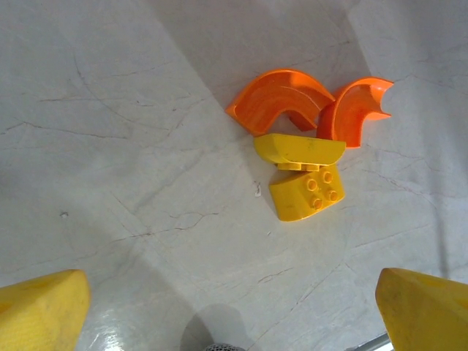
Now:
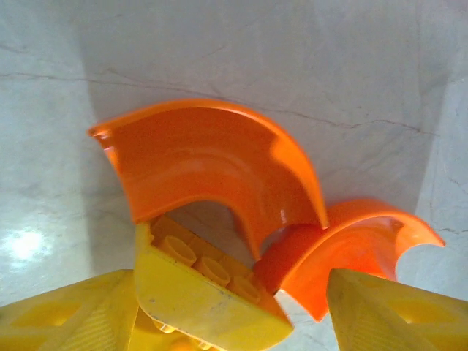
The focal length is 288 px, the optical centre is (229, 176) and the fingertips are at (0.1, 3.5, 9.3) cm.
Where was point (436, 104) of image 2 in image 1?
[348, 26]
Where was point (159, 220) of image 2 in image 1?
[268, 131]
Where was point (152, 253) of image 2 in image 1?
[277, 135]
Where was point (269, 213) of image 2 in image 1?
[310, 108]
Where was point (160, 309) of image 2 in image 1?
[292, 156]
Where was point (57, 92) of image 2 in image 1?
[206, 104]
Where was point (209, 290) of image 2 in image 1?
[305, 140]
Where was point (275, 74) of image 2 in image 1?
[275, 54]
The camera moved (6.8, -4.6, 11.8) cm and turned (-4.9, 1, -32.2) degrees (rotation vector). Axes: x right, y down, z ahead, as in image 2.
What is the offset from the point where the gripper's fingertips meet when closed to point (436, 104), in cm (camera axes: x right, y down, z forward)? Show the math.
In image 1: (348, 26)
Lens distortion: small
Without the rotation = (348, 26) rotated by (4.9, -1, 32.2) degrees = (417, 86)
Disparity in x = 417 - 436 = -19 px
Pixels from centre = 417 - 229 = 188 px
Depth = (focal length * move right - pixels from centre * move ahead) / disparity = (288 * 6.8 - 188 * 11.8) / (-19) = (1958.4 - 2218.4) / (-19) = -260 / (-19) = 13.7 cm
Right of the camera: about 10.0 cm
Down from the camera: about -3.5 cm
Offset = (right, down, depth) - fingertips = (10.0, -3.5, 13.7) - (0.1, 3.5, 9.3) = (9.9, -7.0, 4.4) cm
Between the fingers? no
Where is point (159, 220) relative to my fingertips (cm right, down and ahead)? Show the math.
In image 1: (268, 131)
Lens distortion: small
Without the rotation = (268, 131) rotated by (4.9, -1, 32.2) degrees = (289, 134)
Disparity in x = 289 - 159 = 130 px
Pixels from centre = 289 - 229 = 60 px
Depth = (focal length * move right - pixels from centre * move ahead) / disparity = (288 * 6.8 - 60 * 11.8) / 130 = (1958.4 - 708) / 130 = 1250.4 / 130 = 9.6 cm
Right of the camera = (x - centre x) * depth / focal length = (159 - 229) * 9.6 / 288 = -2.3 cm
Down from the camera = (y - centre y) * depth / focal length = (220 - 176) * 9.6 / 288 = 1.5 cm
Offset = (right, down, depth) - fingertips = (-2.3, 1.5, 9.6) - (0.1, 3.5, 9.3) = (-2.4, -2.0, 0.3) cm
Between the fingers? maybe
